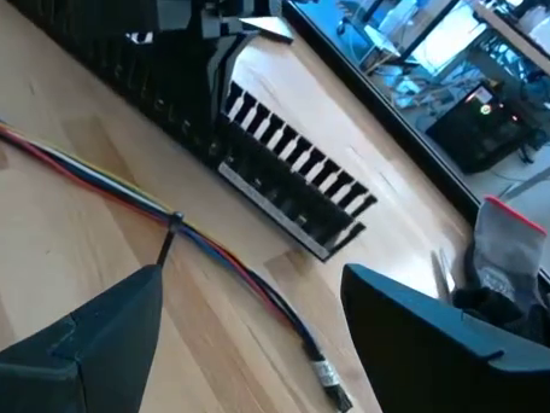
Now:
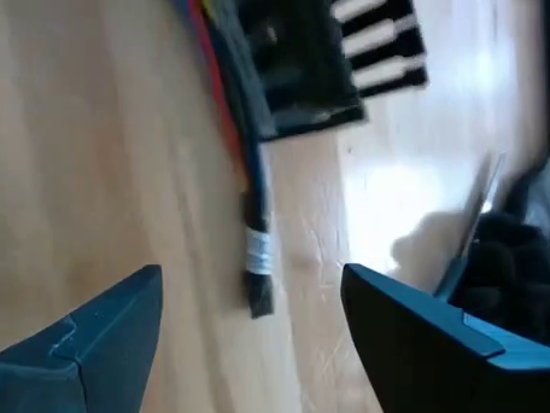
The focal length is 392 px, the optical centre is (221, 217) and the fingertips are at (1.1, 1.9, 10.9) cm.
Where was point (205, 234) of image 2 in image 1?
[292, 376]
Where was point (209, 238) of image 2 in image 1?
[295, 377]
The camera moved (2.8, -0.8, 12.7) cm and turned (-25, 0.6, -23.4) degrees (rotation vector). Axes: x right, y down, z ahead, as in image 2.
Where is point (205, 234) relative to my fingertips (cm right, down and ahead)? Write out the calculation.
Same point in image 1: (292, 376)
Lens distortion: small
With the camera's turn undone = (292, 376) rotated by (25, -0.6, 23.4) degrees = (252, 214)
Shift in x = 252 − 205 = 47 px
Pixels from centre = 252 − 221 = 31 px
Depth = (focal length × move right − pixels from centre × move ahead) / shift = (392 × 2.8 − 31 × 12.7) / 47 = (1097.6 − 393.7) / 47 = 703.9 / 47 = 15.0 cm
Right of the camera = (x − centre x) × depth / focal length = (205 − 221) × 15.0 / 392 = -0.6 cm
Down from the camera = (y − centre y) × depth / focal length = (234 − 217) × 15.0 / 392 = 0.7 cm
From the fingertips = (right, down, depth) − fingertips = (-0.6, 0.7, 15.0) − (1.1, 1.9, 10.9) = (-1.7, -1.2, 4.1) cm
If I closed now, would that point be between the fingertips? no
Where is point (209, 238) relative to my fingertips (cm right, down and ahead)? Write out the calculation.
Same point in image 1: (295, 377)
Lens distortion: small
With the camera's turn undone = (295, 377) rotated by (25, -0.6, 23.4) degrees = (254, 216)
Shift in x = 254 − 209 = 45 px
Pixels from centre = 254 − 221 = 33 px
Depth = (focal length × move right − pixels from centre × move ahead) / shift = (392 × 2.8 − 33 × 12.7) / 45 = (1097.6 − 419.1) / 45 = 678.5 / 45 = 15.1 cm
Right of the camera = (x − centre x) × depth / focal length = (209 − 221) × 15.1 / 392 = -0.5 cm
Down from the camera = (y − centre y) × depth / focal length = (238 − 217) × 15.1 / 392 = 0.8 cm
From the fingertips = (right, down, depth) − fingertips = (-0.5, 0.8, 15.1) − (1.1, 1.9, 10.9) = (-1.6, -1.1, 4.2) cm
If I closed now, would that point be between the fingertips? no
